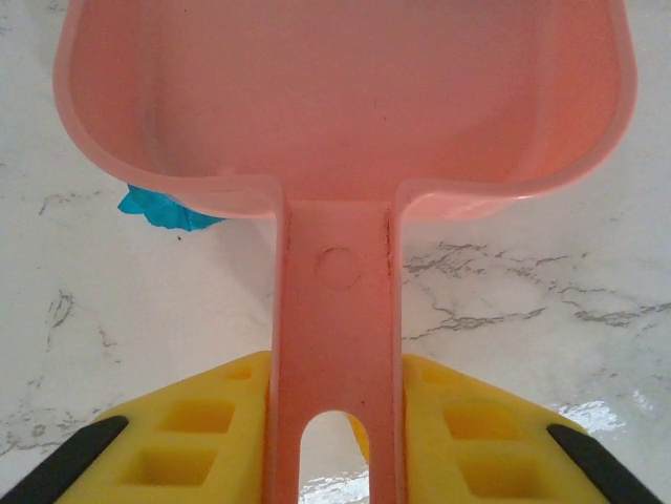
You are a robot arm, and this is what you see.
Estimate the camera's range to the pink dustpan located at (346, 105). About 5.1 inches
what's the real distance the pink dustpan located at (346, 105) to point (602, 391) About 4.8 inches
What's the camera depth reading for point (536, 43)? About 5.0 inches
Between point (536, 43) and point (477, 49), what's the distance? About 0.7 inches
Judge whether point (174, 314) lies more than 10 inches away from the camera. No
What distance separates point (344, 83) from the camera? About 5.1 inches
What's the camera's distance to point (477, 49)? About 5.1 inches
